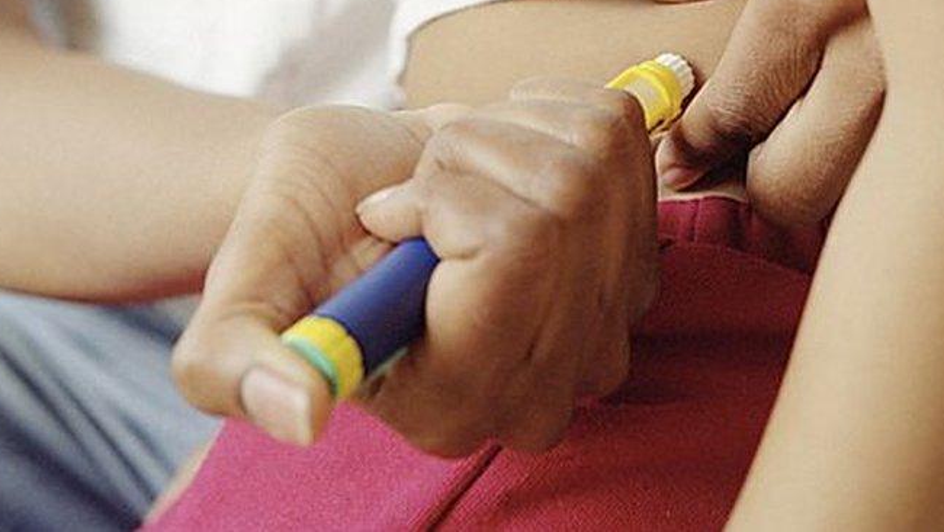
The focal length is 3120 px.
Question: Taking the insulin pen at pixel column 410, row 265 as the closer one, how much farther is the point at column 32, row 79?
Answer: 34.1 cm

Question: What's the straight distance from the insulin pen at pixel column 410, row 265 over to the point at column 381, row 223?
Answer: 3.1 cm

Question: depth of the point at column 58, row 329
Answer: 131.8 cm

Question: Distance of the point at column 895, row 289 from the lens?
Answer: 85.3 cm

